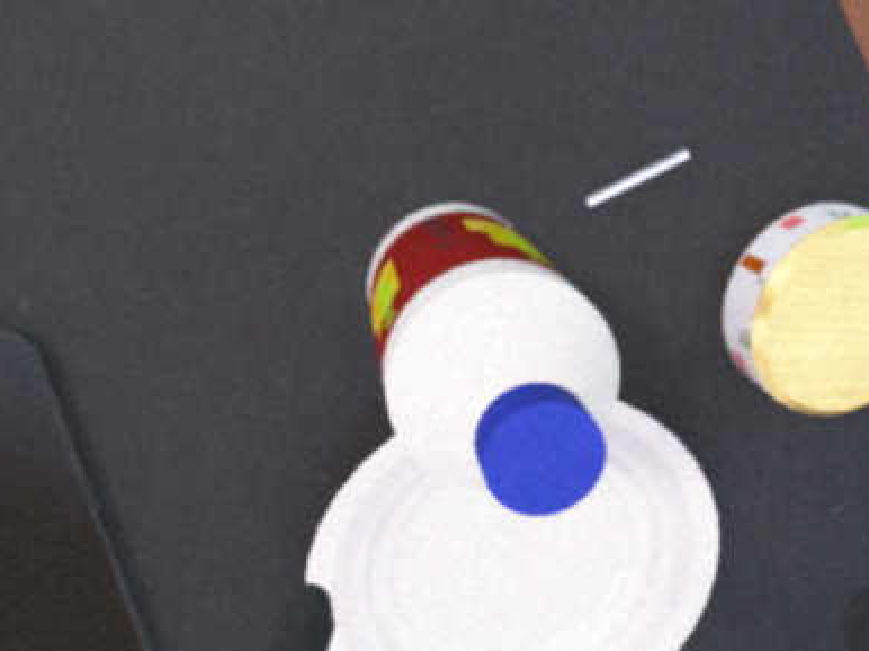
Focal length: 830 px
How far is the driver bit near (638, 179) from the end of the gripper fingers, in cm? 22.1 cm
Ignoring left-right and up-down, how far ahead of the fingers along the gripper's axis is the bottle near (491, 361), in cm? 7.9 cm
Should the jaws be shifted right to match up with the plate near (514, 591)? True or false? false
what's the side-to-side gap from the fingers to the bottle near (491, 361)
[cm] left 2.0 cm
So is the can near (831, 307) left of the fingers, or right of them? right
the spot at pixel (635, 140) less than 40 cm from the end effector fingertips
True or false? true
